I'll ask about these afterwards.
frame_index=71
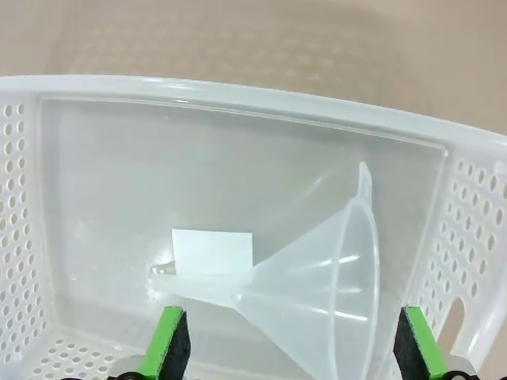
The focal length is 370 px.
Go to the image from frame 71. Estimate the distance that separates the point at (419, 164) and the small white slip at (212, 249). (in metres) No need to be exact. 0.13 meters
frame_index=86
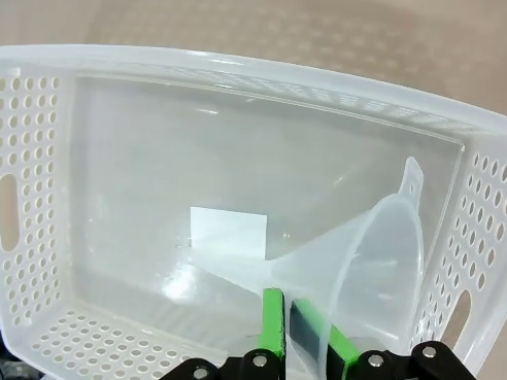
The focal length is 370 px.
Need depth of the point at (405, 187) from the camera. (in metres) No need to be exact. 0.20 meters
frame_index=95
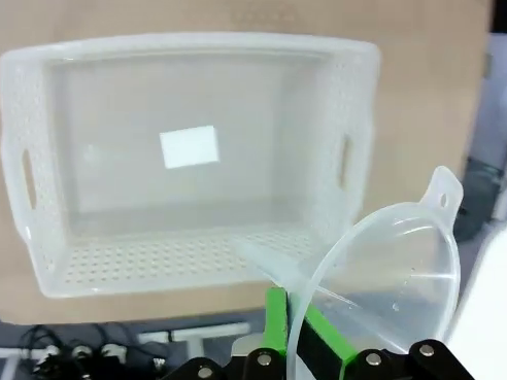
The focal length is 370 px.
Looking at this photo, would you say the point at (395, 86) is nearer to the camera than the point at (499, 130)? yep
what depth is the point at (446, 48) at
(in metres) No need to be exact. 0.35 meters
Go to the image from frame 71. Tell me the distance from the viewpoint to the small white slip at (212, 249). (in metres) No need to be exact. 0.23 meters
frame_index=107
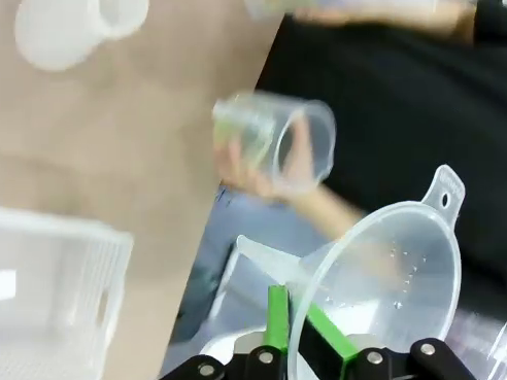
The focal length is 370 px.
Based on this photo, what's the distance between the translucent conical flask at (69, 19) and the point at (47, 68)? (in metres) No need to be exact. 0.12 meters
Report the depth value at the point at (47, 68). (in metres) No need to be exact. 0.35 meters
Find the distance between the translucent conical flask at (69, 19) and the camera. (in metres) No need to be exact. 0.26 meters
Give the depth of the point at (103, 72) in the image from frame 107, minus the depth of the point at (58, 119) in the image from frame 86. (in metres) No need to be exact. 0.17 meters
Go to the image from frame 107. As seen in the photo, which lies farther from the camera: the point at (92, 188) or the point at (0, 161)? the point at (92, 188)
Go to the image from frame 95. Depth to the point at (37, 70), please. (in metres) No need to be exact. 0.28 meters
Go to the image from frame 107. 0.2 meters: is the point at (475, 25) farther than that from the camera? yep
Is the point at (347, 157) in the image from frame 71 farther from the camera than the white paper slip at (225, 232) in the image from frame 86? nope
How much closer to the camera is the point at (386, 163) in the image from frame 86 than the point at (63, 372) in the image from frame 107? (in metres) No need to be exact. 0.22 meters
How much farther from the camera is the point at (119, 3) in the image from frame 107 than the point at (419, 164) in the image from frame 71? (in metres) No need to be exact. 0.05 meters
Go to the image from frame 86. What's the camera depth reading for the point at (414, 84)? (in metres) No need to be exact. 0.19 meters
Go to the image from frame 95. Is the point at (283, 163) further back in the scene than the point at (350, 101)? yep
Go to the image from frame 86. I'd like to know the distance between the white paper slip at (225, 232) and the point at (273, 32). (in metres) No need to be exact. 0.12 meters
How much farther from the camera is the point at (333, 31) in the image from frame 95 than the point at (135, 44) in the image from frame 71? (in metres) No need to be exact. 0.13 meters
